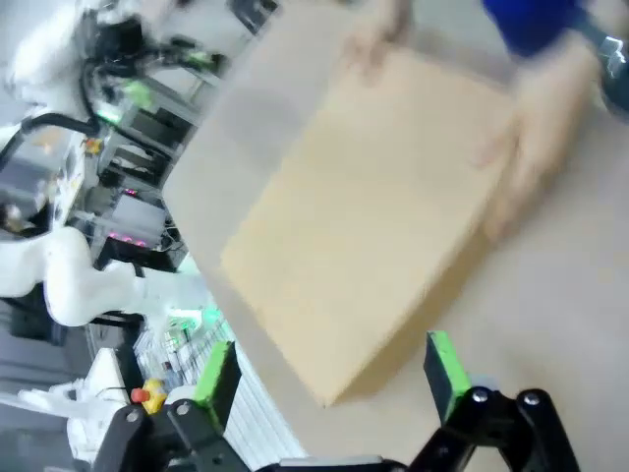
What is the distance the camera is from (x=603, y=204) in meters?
0.296

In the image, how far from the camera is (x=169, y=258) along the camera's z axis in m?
2.311

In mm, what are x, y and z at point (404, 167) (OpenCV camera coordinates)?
(90, -77, 347)

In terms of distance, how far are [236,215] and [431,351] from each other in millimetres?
553

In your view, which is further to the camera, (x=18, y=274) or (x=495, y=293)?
(x=18, y=274)

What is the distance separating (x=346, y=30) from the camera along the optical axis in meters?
0.585

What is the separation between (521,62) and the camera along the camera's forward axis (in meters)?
0.383

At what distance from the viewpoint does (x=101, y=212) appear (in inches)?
81.06

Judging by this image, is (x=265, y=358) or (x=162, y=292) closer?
(x=265, y=358)

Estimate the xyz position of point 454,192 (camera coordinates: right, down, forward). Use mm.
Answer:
(128, -47, 308)

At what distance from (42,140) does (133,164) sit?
921 millimetres

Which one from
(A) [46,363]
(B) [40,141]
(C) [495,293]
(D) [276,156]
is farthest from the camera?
(A) [46,363]

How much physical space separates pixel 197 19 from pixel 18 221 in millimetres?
2776

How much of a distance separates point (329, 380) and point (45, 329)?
252.5 centimetres

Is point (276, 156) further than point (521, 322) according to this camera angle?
Yes

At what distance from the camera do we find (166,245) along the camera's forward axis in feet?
7.900

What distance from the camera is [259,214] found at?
0.457 metres

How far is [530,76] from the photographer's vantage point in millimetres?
276

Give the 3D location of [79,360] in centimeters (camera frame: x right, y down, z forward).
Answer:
(-244.2, 120.5, 296.5)

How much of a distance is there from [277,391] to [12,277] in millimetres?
569

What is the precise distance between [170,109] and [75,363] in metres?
2.898

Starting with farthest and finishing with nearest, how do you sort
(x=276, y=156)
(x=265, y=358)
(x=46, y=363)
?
(x=46, y=363)
(x=276, y=156)
(x=265, y=358)

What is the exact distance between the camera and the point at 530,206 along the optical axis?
1.140ft
